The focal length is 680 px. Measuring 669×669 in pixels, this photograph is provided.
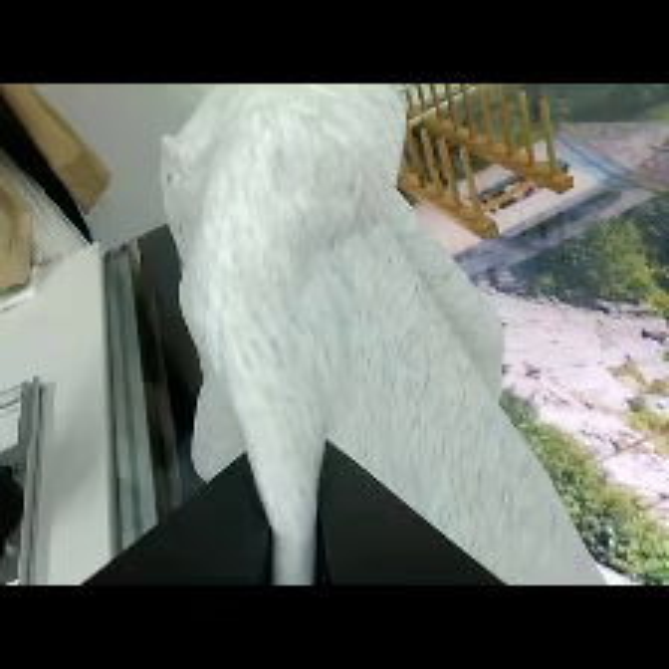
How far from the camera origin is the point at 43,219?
1.178 metres

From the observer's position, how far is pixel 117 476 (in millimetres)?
716

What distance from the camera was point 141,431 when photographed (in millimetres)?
755

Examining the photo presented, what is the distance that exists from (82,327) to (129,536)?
43.8 centimetres

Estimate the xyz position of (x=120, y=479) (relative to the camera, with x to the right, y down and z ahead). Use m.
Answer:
(-0.175, 0.112, 0.709)

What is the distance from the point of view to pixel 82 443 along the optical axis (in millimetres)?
776

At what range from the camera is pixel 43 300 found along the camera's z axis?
110.6 centimetres

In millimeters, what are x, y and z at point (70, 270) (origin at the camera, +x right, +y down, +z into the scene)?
(-373, -171, 1160)

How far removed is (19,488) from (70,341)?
11.68 inches

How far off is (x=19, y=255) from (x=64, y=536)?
2.124 ft

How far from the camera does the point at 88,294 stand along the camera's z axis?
1064 millimetres

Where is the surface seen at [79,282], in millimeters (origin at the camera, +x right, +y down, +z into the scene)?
(-342, -144, 1110)

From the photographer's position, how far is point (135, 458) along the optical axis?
28.61 inches

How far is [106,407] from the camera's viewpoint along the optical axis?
81.0 cm

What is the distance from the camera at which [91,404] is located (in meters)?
0.830
